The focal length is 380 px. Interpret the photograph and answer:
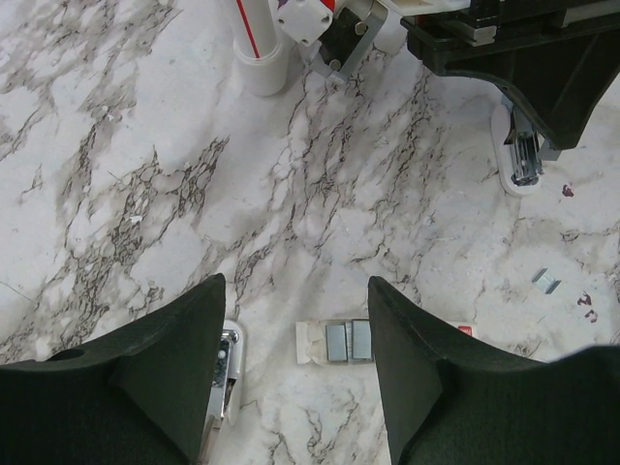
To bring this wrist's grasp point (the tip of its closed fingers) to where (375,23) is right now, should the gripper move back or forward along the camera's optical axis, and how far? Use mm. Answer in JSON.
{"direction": "forward", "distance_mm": 20}

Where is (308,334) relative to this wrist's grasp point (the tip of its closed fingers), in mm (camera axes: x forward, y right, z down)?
(113, 3, 48)

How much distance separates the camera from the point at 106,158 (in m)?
0.293

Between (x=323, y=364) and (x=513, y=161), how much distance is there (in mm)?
198

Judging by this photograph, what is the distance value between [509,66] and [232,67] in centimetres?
20.5

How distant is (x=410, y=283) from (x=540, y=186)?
0.394 ft

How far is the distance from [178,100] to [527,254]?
0.288 meters

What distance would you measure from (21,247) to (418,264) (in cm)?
29.7

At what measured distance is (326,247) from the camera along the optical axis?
0.277m

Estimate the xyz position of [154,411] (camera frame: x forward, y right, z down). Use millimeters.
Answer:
(83, -35, 38)

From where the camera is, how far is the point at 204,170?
0.289 meters

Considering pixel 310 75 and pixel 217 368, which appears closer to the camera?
pixel 217 368

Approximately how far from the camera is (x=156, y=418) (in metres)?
0.084

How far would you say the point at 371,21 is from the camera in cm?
16.8

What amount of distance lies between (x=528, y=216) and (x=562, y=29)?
14.2 cm

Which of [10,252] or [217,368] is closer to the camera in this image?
[217,368]

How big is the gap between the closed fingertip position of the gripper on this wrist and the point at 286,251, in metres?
0.129

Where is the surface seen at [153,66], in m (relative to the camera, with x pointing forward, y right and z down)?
(0.304, -0.129, -0.138)

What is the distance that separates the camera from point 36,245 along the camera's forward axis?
0.284m

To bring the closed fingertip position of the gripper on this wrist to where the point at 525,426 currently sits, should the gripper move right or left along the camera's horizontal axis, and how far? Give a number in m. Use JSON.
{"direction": "right", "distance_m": 0.033}

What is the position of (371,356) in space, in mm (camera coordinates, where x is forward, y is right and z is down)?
(257, 39, 81)

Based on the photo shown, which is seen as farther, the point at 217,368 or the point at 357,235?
the point at 357,235

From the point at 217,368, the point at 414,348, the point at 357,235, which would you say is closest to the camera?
the point at 414,348

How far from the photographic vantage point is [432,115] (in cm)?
29.0

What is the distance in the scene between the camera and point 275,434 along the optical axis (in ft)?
0.846

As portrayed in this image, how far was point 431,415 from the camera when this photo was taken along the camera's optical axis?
0.070 metres

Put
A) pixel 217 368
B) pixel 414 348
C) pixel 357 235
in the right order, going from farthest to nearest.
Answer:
1. pixel 357 235
2. pixel 217 368
3. pixel 414 348
